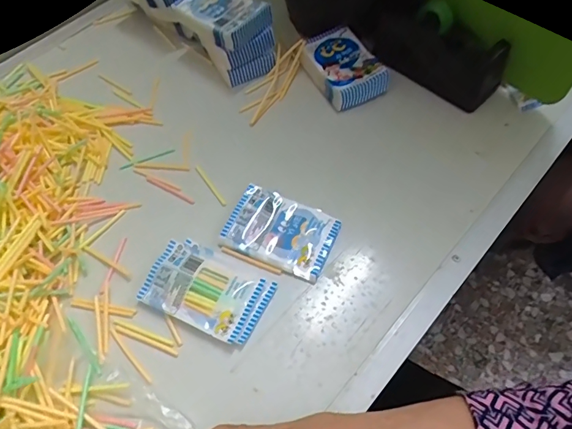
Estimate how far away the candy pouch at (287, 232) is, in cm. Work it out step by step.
Endpoints: (232, 210), (330, 253)
Real span ≈ 10.5 cm
Span in the image = sqrt((330 - 232)^2 + (253 - 210)^2) = 107 px
Focal length ≈ 440 px
Distance from the camera = focal length * real span / span in the image = 440 * 10.5 / 107 = 43.2 cm
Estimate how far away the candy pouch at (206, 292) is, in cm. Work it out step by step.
Endpoints: (152, 265), (260, 319)
Real span ≈ 11.3 cm
Span in the image = sqrt((260 - 152)^2 + (319 - 265)^2) = 121 px
Distance from the camera = focal length * real span / span in the image = 440 * 11.3 / 121 = 41.1 cm
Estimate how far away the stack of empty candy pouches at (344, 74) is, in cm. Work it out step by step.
Endpoints: (318, 36), (370, 100)
Real span ≈ 10.2 cm
Span in the image = sqrt((370 - 318)^2 + (100 - 36)^2) = 82 px
Distance from the camera = focal length * real span / span in the image = 440 * 10.2 / 82 = 54.7 cm
